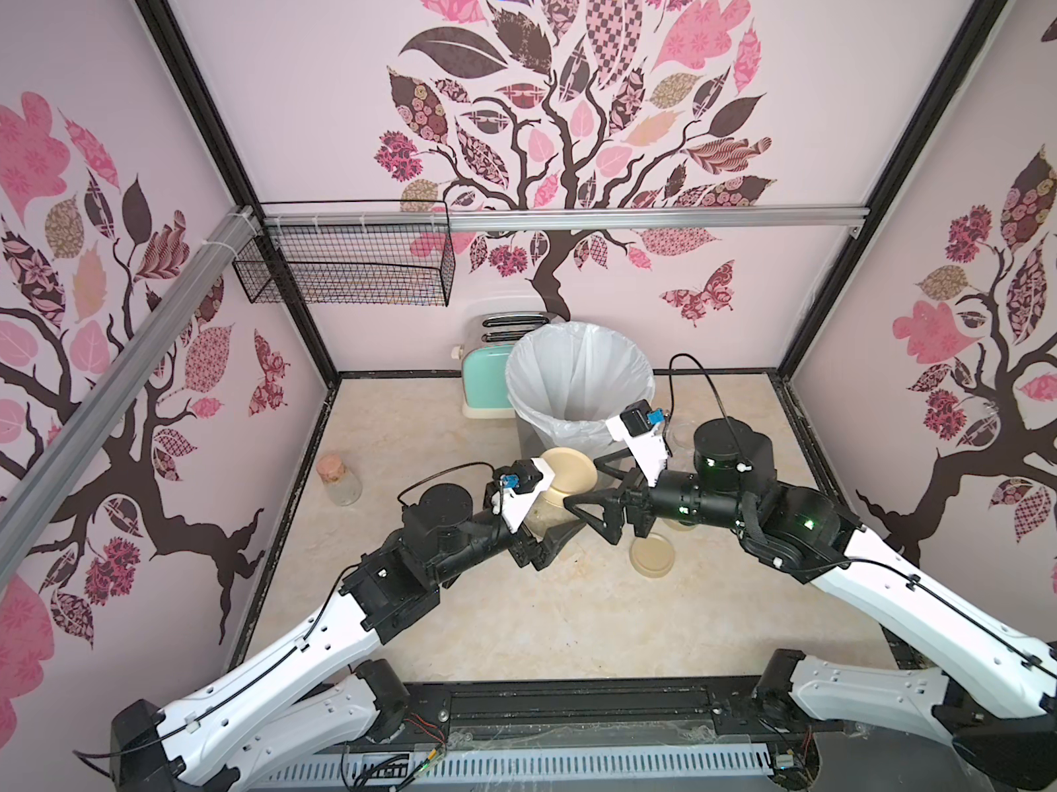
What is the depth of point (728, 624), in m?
0.85
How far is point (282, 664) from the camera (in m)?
0.45
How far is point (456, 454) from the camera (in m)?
1.08
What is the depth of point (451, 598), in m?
0.88
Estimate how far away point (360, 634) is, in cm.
47.2
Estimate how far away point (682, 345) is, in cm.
118.1
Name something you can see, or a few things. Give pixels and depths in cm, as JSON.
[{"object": "small jar pink lid", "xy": [341, 482], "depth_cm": 93.8}, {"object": "mint green toaster", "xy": [485, 361], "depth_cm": 102.5}]
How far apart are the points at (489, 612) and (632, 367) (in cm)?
51.8
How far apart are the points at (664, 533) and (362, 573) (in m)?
0.62
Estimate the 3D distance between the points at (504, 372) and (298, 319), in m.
0.56
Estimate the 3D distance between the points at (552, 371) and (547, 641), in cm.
50.3
